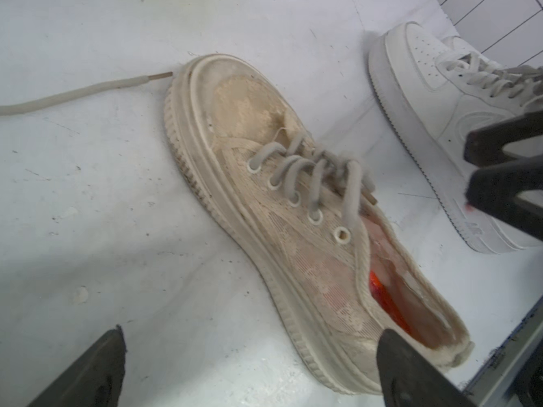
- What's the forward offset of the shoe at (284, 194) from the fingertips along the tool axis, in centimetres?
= 7.1
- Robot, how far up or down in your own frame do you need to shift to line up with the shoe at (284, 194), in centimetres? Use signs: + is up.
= +1.6
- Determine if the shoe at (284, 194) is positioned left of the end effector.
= no
